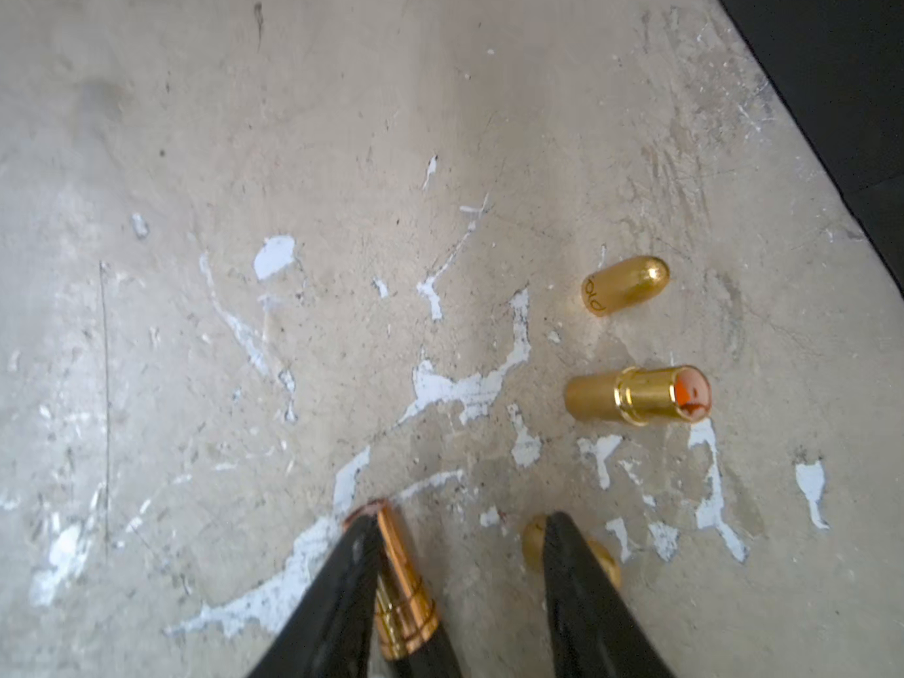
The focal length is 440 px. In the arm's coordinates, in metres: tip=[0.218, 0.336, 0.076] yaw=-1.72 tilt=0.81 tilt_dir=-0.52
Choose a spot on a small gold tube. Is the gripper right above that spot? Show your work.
Small gold tube: at (628, 282)
Where the gripper would land: (392, 494)
Gap right in the picture ~ 0.085 m
Gap up in the picture ~ 0.074 m
Picture right, in the arm's axes = (cos(yaw), sin(yaw)) = (cos(-1.72), sin(-1.72)) = (-0.149, -0.989)
Picture up, in the arm's axes = (-sin(yaw), cos(yaw)) = (0.989, -0.149)
Move = gap right * picture right + gap up * picture up = 0.085 * (-0.149, -0.989) + 0.074 * (0.989, -0.149) = (0.061, -0.095) m
New position = tip + move = (0.218, 0.336) + (0.061, -0.095) = (0.279, 0.241) m
Length of the move = sqrt(0.061**2 + (-0.095)**2) = 0.113 m
Lined up (within 0.02 m)? 0.113 >= 0.02, so no
